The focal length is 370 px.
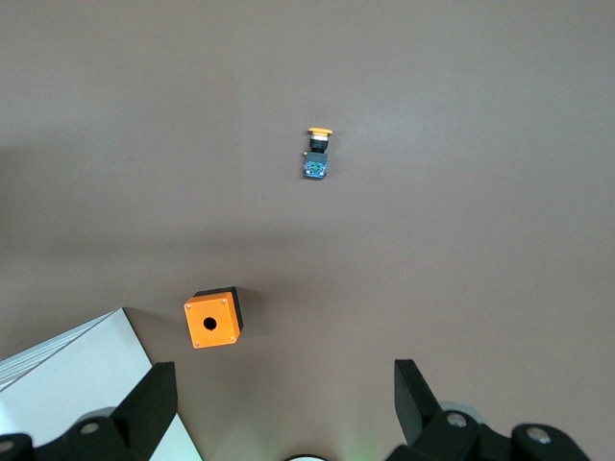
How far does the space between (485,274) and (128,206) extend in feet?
2.038

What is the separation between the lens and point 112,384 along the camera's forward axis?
22.15 inches

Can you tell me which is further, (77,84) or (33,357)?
(77,84)

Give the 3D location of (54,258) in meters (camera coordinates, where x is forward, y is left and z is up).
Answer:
(0.654, 0.453, -0.048)

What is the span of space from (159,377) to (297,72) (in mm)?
548

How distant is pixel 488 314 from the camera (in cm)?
64.1

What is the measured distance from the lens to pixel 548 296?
2.073ft

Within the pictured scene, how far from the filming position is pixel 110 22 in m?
0.585

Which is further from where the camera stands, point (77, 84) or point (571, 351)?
point (571, 351)

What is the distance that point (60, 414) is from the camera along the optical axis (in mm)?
456

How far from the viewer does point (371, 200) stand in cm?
61.6

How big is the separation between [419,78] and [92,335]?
64.3cm

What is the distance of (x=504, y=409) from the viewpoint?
67.0cm

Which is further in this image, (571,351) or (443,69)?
(571,351)

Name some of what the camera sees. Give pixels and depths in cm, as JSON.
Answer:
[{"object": "orange-yellow cap", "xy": [320, 131], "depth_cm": 57.6}]

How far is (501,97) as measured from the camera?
582 mm

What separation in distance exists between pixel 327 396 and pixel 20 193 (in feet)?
2.126

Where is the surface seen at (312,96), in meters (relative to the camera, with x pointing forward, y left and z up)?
(0.593, -0.005, 0.216)
